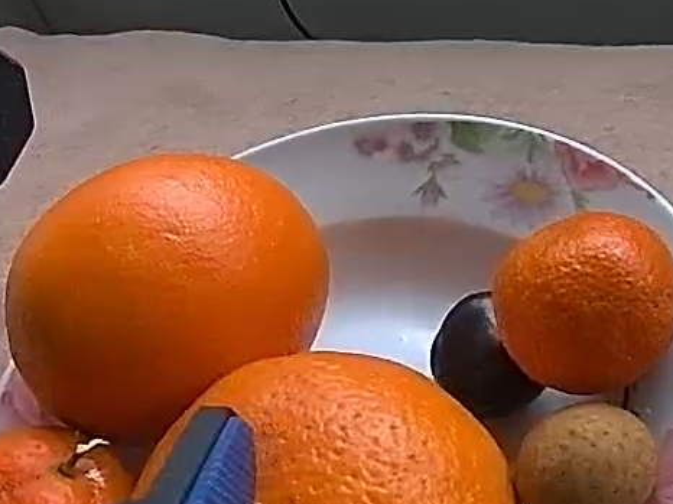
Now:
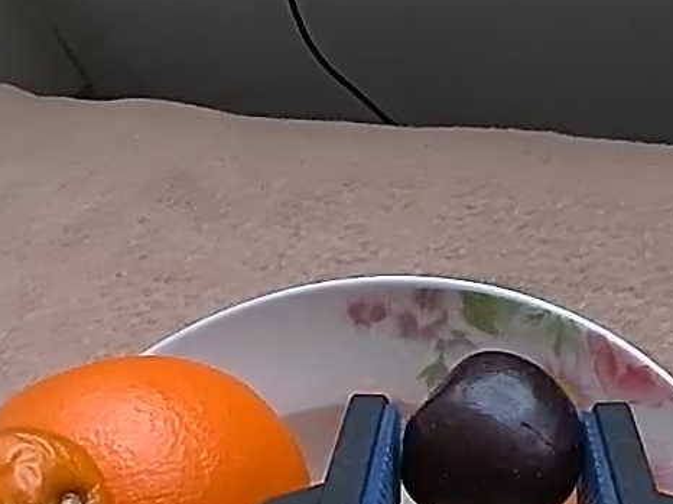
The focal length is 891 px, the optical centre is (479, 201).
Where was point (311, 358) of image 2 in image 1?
[324, 183]
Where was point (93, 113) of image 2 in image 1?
[93, 44]
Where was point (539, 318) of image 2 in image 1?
[513, 136]
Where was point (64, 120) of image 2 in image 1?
[70, 49]
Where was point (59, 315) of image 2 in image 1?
hidden
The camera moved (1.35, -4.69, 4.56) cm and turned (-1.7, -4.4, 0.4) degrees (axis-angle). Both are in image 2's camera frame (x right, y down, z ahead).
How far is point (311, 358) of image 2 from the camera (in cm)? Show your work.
In image 1: (324, 183)
Lens distortion: small
Corrected for the turn = (324, 183) rotated by (1.7, 4.4, -0.4) degrees = (393, 158)
Shift in y = 158 − 358 = -200 px
Pixels from centre = 158 − 201 = -43 px
Depth = (focal length × move down − pixels from centre × move ahead) ÷ shift = (891 × (-4.69) − (-43) × 4.56) ÷ (-200) = (-4178.79 − (-196.08)) ÷ (-200) = -3982.71 ÷ (-200) = 19.9 cm
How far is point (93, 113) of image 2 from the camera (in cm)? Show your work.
In image 1: (93, 44)
Lens distortion: too large to triangulate
Depth by eye ≈ 34.1 cm
